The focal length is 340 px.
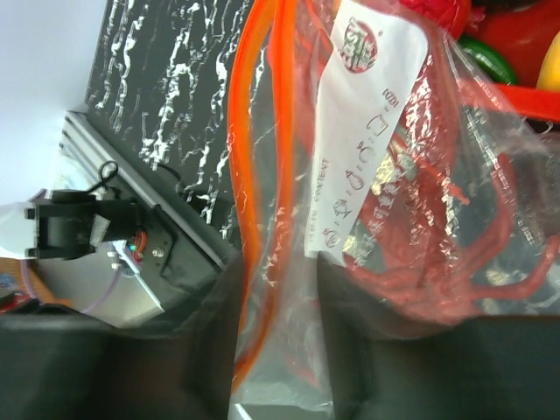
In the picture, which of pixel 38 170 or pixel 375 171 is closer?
pixel 375 171

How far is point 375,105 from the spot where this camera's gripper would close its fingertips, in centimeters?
10.0

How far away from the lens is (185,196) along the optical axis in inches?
18.64

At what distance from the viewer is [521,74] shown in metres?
0.235

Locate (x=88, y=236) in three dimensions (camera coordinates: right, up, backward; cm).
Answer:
(-25.2, -3.0, -44.1)

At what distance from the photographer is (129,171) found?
548mm

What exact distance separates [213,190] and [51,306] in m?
0.290

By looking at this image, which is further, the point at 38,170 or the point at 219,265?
the point at 38,170

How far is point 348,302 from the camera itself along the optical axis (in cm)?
8.9

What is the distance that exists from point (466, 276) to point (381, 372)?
20.0 cm

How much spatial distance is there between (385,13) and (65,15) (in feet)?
2.056

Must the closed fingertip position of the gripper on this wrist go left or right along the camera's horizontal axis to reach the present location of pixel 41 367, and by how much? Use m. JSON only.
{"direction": "left", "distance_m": 0.020}

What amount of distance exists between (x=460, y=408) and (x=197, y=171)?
44.6cm

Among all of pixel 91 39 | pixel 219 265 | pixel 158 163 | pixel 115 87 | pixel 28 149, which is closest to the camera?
pixel 219 265

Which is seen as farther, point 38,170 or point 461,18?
point 38,170

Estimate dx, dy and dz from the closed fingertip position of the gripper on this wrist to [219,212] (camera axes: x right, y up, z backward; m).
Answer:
(-0.079, 0.021, -0.285)

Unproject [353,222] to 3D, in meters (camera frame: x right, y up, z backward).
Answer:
(0.041, -0.005, -0.204)

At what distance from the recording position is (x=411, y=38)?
0.575 ft

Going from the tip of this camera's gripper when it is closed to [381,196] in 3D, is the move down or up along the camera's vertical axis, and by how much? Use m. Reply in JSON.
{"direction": "up", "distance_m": 0.030}

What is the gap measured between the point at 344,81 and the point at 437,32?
5.6 centimetres

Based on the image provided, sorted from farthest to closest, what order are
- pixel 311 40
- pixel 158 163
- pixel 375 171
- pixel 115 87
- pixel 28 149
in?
pixel 28 149 → pixel 115 87 → pixel 158 163 → pixel 375 171 → pixel 311 40

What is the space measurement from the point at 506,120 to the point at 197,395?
20.5cm

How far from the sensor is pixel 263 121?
0.384 meters

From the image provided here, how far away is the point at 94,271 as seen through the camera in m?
0.633

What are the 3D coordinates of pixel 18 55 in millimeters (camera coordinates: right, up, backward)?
(-441, 264, -565)

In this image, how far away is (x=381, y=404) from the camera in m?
0.061

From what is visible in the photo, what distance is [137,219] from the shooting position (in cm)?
51.4
